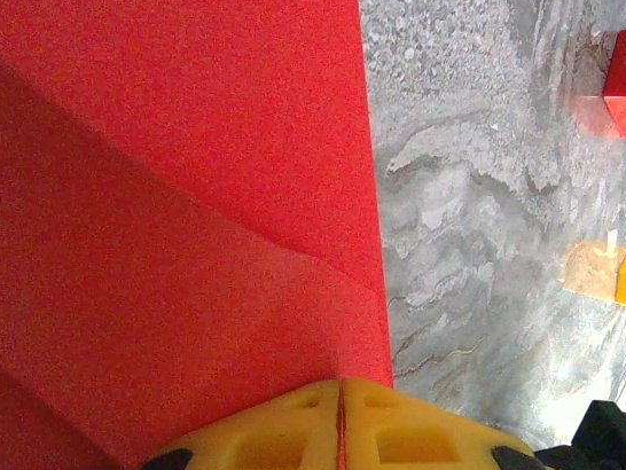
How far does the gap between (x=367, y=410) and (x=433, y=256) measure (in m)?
0.055

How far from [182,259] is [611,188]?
0.272 meters

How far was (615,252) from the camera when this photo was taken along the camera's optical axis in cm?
30.2

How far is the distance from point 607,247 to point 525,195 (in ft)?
0.548

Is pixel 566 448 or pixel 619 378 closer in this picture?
pixel 566 448

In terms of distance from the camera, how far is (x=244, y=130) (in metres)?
0.068

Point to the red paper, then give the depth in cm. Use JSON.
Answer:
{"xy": [167, 247], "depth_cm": 6.3}

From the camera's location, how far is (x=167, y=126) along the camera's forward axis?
0.198ft

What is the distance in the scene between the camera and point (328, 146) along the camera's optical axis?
0.262 feet

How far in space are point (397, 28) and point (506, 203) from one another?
8.0 cm

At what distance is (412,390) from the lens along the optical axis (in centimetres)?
12.5

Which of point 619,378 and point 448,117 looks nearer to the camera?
point 448,117

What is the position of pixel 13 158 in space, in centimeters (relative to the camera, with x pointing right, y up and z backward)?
(-3.3, 0.8, -5.0)

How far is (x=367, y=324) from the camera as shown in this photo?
0.313 ft

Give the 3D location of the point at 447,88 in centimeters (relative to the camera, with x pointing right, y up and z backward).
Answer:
(3.2, 3.5, -10.7)

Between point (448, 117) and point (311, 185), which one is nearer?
point (311, 185)

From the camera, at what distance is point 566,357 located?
0.257 metres

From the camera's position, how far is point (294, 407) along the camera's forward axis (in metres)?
0.077
